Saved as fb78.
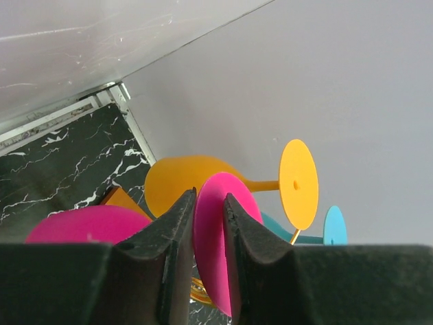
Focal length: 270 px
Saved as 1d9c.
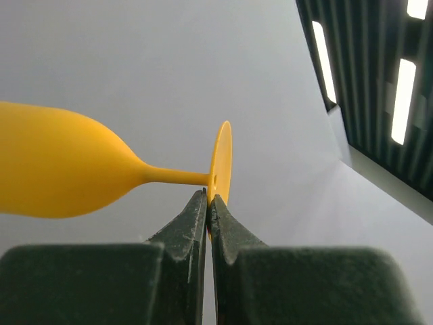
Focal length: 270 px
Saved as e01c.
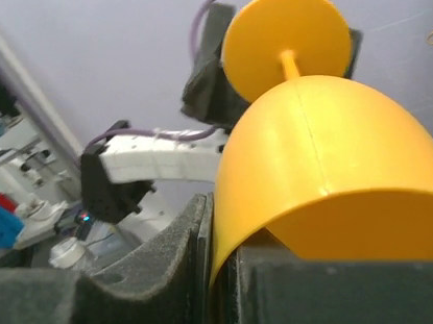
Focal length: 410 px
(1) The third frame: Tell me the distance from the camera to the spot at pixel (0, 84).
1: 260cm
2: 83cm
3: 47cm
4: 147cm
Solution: 2
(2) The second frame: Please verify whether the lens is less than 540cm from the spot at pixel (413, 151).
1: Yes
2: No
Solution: 1
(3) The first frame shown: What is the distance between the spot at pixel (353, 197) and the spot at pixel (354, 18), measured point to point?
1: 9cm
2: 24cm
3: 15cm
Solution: 2
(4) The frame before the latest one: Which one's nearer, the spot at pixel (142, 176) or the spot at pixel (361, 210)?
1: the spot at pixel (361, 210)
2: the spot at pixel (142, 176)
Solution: 2
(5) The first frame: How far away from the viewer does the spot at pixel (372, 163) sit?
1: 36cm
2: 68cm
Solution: 1
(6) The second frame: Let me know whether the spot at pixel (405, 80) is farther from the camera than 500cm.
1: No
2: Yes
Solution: 1
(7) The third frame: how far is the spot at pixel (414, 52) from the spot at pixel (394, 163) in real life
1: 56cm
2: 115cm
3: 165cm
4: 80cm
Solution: 4
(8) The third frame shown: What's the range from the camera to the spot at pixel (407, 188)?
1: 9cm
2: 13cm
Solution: 1
